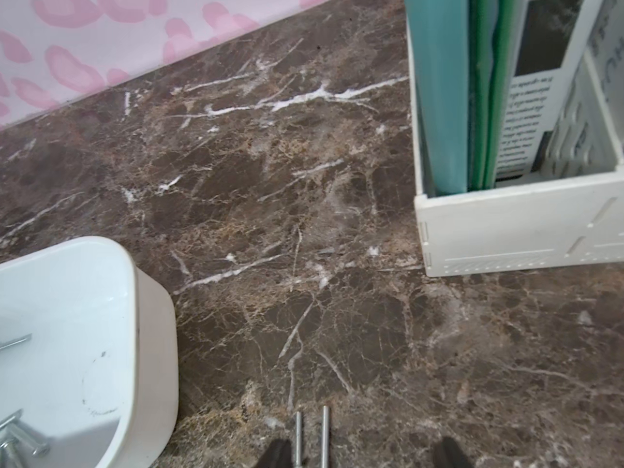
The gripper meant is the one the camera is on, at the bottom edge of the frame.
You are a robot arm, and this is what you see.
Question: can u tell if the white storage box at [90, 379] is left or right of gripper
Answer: Confirmed: left.

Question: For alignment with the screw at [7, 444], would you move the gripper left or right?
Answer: Left, as far as I can tell.

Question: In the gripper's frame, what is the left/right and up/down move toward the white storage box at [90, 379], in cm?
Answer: Move 21.8 cm left and 10.3 cm down.

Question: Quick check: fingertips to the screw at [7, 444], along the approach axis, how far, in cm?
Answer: Around 11.2 cm forward.

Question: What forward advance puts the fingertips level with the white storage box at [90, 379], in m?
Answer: I'd say 0.137 m.

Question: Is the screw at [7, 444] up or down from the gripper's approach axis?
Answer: It's down.

